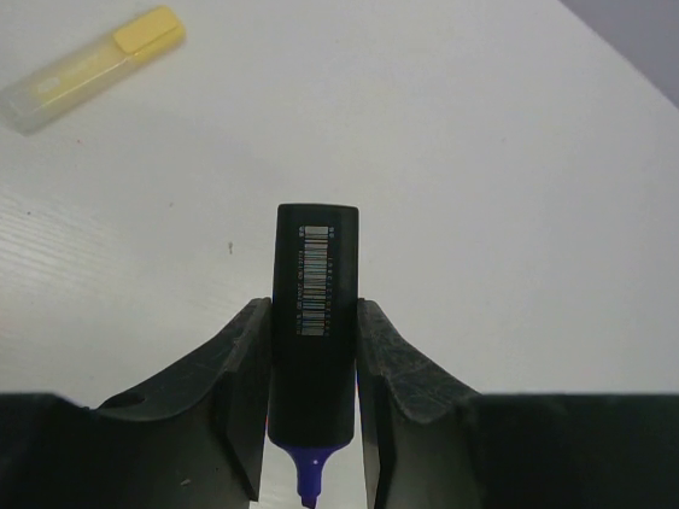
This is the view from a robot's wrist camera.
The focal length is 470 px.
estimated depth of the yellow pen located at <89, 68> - 26.9 cm
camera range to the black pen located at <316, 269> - 13.8 cm
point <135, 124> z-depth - 28.7 cm
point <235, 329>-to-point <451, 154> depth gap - 29.3 cm
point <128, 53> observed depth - 27.5 cm
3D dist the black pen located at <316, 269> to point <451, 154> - 30.1 cm
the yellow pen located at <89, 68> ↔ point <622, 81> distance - 55.0 cm
